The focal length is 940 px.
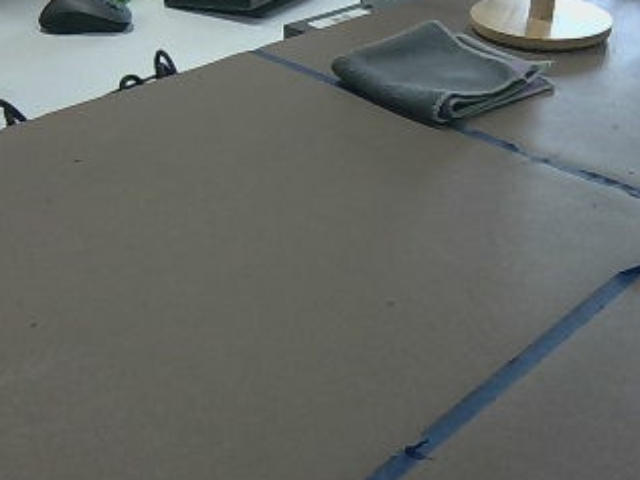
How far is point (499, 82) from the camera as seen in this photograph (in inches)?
26.64

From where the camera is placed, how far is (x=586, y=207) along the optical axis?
54.1 centimetres

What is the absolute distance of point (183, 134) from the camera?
630 mm

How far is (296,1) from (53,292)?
81.1 cm

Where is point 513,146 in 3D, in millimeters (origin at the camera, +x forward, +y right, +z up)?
(613, 128, 61)

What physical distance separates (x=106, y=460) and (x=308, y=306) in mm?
126

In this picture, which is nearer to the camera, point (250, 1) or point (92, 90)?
point (92, 90)

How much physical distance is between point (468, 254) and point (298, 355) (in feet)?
0.40

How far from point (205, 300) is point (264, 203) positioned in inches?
3.98

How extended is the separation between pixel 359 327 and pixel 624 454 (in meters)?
0.13

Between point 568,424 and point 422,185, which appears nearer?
point 568,424

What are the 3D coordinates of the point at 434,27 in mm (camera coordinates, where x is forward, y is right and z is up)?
(735, 90, 168)

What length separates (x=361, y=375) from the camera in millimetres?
413

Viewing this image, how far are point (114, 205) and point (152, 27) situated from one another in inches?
24.25

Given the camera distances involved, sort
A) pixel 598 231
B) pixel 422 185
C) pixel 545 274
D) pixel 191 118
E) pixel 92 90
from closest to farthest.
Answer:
pixel 545 274 < pixel 598 231 < pixel 422 185 < pixel 191 118 < pixel 92 90

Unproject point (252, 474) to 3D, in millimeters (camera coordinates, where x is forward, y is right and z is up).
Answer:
(365, -25, -89)

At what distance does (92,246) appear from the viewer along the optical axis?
0.51m

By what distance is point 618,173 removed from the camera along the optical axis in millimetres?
579

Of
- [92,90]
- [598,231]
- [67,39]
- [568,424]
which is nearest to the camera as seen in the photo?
[568,424]

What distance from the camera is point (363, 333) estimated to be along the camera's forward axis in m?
0.44

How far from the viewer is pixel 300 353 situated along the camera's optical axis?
428 mm

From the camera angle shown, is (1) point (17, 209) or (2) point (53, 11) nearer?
(1) point (17, 209)

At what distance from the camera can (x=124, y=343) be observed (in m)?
0.44
